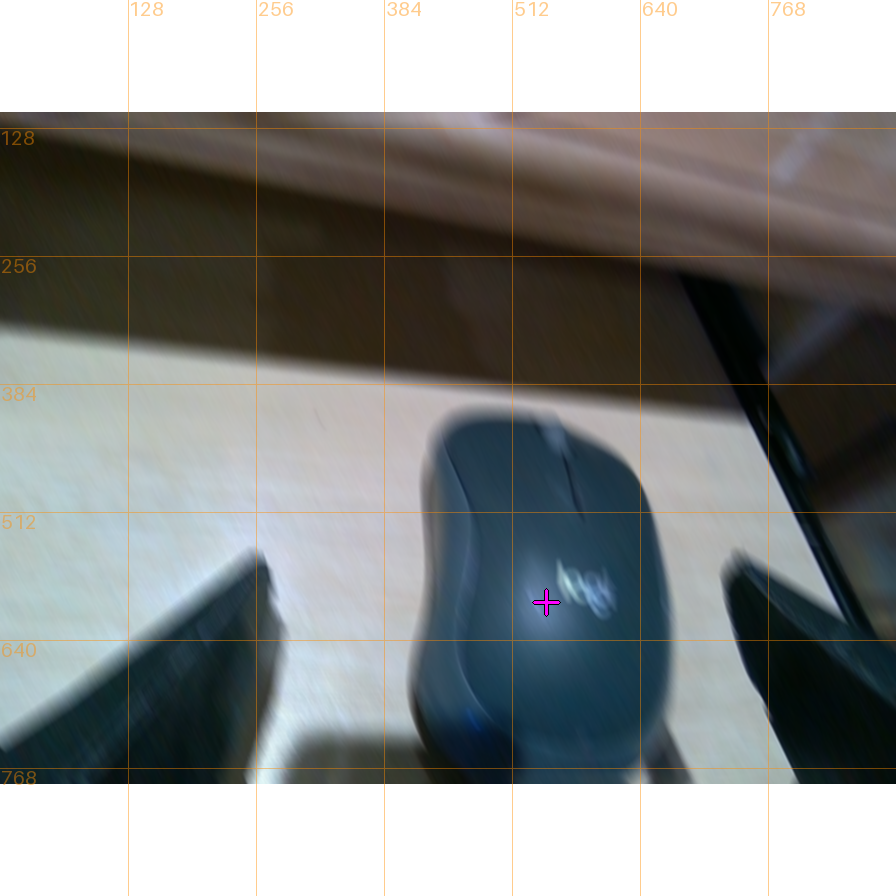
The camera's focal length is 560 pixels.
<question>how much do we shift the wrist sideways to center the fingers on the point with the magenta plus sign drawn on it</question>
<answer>0.012 m to the right.</answer>
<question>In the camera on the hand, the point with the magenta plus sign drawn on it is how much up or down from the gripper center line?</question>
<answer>0.011 m down.</answer>
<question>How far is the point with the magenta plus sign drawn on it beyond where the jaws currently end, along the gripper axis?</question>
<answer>0.005 m.</answer>
